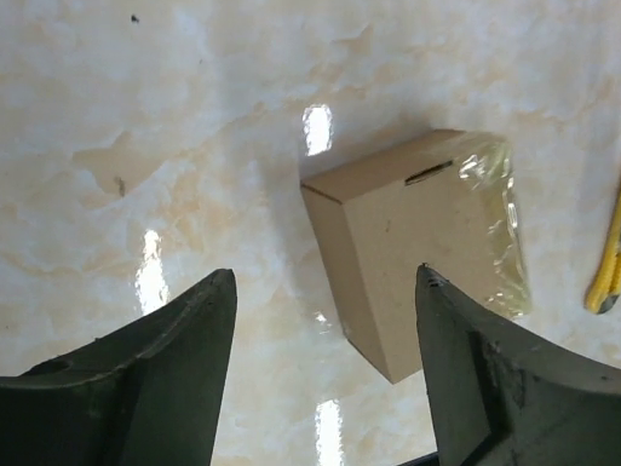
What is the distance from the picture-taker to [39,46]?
216 millimetres

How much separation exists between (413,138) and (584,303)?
9.14 inches

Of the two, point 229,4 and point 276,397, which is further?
point 276,397

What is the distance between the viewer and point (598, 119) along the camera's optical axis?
357 mm

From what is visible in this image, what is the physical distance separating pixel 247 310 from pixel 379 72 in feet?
0.537

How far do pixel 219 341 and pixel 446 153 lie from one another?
0.553 ft

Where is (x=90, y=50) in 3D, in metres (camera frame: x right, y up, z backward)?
(-0.105, 0.087, -0.224)

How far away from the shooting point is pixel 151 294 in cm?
26.3

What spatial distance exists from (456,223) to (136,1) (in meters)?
0.197

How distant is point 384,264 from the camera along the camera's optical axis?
0.242m

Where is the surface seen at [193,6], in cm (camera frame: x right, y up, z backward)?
(-5.9, 11.4, -23.5)

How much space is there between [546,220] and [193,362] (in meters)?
0.333

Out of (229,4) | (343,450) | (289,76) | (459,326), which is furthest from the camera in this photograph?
(343,450)

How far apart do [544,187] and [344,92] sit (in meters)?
0.181

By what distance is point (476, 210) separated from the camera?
0.255 m

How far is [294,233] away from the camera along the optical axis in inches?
11.25

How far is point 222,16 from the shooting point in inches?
9.50

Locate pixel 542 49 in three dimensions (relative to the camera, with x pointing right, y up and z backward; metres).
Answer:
(0.162, 0.129, -0.321)

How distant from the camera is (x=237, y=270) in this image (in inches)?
10.96

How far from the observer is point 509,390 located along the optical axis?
7.3cm

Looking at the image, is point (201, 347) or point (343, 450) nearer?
point (201, 347)

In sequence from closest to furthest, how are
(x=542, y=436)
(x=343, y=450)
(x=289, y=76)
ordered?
(x=542, y=436) < (x=289, y=76) < (x=343, y=450)

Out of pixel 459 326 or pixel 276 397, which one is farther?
pixel 276 397
